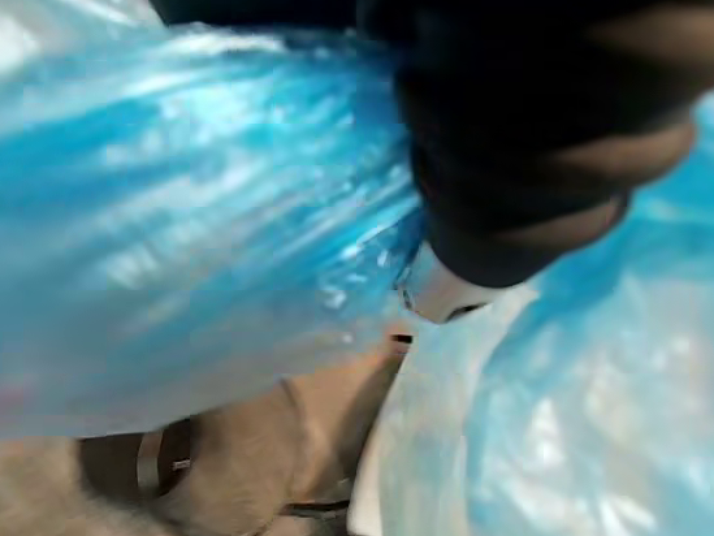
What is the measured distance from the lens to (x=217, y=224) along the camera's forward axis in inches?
2.84

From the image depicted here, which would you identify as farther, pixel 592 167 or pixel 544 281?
pixel 544 281

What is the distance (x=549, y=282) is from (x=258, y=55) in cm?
8.8

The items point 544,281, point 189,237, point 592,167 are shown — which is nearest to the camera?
point 592,167

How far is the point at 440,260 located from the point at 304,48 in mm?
45

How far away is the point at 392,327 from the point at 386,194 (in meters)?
0.04

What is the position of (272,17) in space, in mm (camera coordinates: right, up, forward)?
(-14, 42, 68)

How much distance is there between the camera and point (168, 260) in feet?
0.24

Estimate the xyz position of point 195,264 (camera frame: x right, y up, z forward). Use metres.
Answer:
(-0.030, 0.001, 0.075)

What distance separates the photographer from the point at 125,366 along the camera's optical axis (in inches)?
3.64

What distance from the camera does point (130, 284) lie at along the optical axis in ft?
0.25

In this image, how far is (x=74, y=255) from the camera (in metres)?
0.07

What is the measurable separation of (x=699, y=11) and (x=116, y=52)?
0.08 meters

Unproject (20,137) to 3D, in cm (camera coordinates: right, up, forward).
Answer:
(-5.3, 2.0, 6.4)

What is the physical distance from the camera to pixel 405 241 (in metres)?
0.09

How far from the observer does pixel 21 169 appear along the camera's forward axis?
2.56 inches

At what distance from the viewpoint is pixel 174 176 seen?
0.224ft

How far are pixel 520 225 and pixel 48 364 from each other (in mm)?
100

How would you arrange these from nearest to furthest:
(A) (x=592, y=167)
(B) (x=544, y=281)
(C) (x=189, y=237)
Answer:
1. (A) (x=592, y=167)
2. (C) (x=189, y=237)
3. (B) (x=544, y=281)

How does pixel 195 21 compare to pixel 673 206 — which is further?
pixel 673 206

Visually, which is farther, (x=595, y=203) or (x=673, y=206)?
(x=673, y=206)

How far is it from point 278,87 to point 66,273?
0.168 feet

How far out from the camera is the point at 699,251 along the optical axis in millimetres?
96
